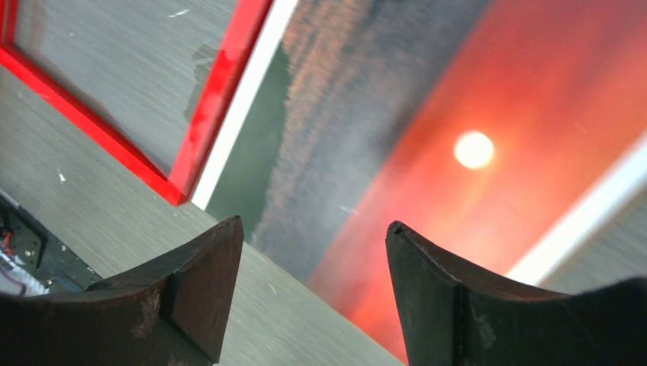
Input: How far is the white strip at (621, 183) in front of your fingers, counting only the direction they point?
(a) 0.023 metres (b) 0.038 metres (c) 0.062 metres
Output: (c)
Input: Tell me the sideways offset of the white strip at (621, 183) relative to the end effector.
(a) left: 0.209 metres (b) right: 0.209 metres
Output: (b)
